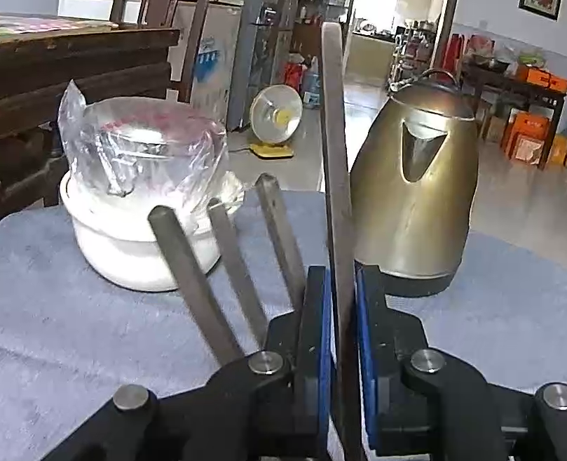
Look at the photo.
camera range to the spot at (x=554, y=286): 514 mm
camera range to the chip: can't see any chip
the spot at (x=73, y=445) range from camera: 62 mm
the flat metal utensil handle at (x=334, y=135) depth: 122 mm
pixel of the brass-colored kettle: (x=417, y=183)
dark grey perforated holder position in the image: dark grey perforated holder not found
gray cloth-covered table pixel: (x=8, y=358)
